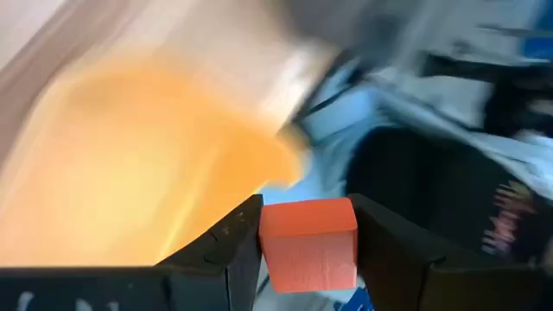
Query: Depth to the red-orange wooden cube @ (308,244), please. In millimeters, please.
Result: 84 millimetres
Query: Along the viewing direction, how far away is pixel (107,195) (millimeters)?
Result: 181 millimetres
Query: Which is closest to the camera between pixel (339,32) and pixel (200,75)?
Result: pixel (200,75)
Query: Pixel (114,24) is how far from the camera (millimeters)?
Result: 150 millimetres
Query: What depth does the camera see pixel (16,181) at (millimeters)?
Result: 147 millimetres
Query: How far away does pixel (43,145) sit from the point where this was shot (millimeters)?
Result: 149 millimetres
